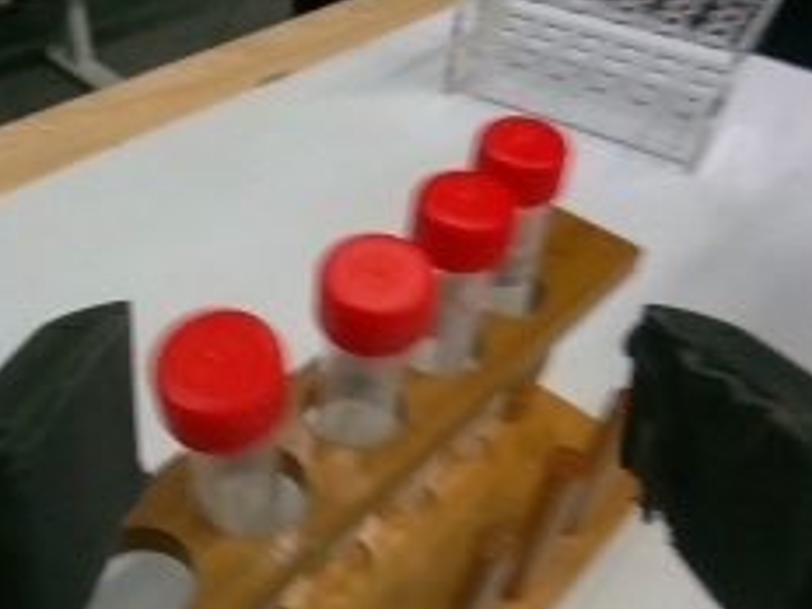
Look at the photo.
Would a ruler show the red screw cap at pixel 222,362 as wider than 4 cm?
No.
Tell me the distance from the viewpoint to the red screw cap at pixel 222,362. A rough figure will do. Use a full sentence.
The red screw cap at pixel 222,362 has a depth from the camera of 12 cm.
